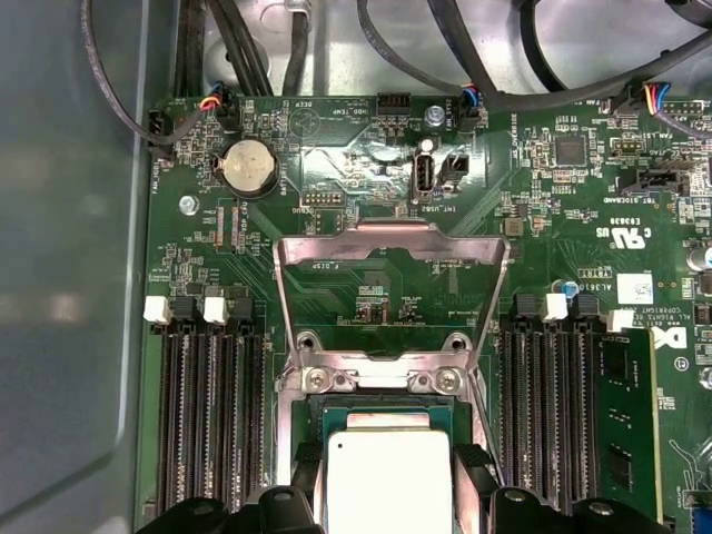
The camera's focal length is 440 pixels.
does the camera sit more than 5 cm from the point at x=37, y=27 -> yes
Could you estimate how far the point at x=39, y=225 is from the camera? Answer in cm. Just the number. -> 11.7
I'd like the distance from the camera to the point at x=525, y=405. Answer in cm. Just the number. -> 15.8
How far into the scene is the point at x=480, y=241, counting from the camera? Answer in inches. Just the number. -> 4.5
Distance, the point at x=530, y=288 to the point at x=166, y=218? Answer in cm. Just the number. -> 14.1
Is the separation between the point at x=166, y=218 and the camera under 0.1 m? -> no
